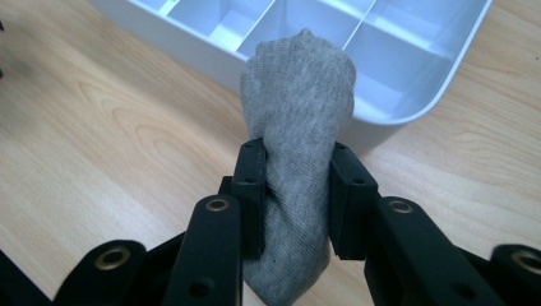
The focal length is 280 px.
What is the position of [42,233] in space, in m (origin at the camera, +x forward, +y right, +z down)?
(0.219, -0.181, 0.065)

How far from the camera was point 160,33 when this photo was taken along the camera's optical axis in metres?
0.204

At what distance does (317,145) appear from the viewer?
0.084m

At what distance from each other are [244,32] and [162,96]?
0.094 metres

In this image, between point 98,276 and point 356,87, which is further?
point 356,87

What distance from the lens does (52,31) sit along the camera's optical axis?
27.2 cm

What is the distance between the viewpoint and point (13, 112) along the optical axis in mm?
250

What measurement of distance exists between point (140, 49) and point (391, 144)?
240 mm

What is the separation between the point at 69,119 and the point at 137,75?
2.77 inches

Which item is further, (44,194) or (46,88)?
(46,88)

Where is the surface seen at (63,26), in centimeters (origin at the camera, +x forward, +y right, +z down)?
(27.3, -20.5, -12.6)

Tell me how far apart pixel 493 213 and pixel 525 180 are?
1.47 inches

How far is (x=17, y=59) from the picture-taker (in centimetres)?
26.6

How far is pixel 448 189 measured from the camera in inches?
8.25

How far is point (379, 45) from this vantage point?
19.6cm

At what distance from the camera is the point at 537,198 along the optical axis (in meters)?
0.205

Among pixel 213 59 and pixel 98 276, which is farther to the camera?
pixel 213 59

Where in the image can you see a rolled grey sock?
(296,128)
